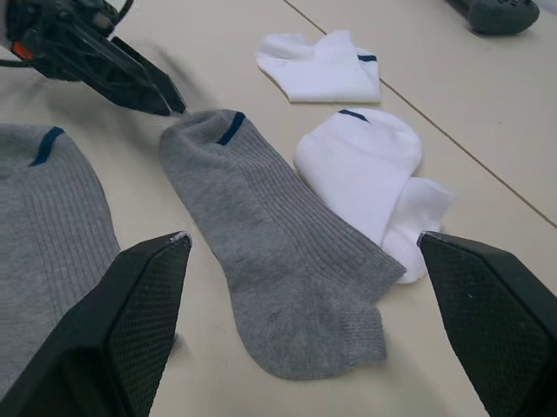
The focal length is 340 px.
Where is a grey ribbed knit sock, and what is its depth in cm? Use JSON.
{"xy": [306, 277], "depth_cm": 18.8}
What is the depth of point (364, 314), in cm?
17.5
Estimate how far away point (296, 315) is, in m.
0.174
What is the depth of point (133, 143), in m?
0.245
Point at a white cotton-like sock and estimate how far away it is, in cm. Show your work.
Location: (332, 69)
Endpoints: (259, 66), (378, 66)
Span in pixels = 378 − 259 = 119 px
Real span ≈ 12.2 cm
Distance = focal length × real span ÷ span in pixels = 340 × 12.2 ÷ 119 = 34.9 cm
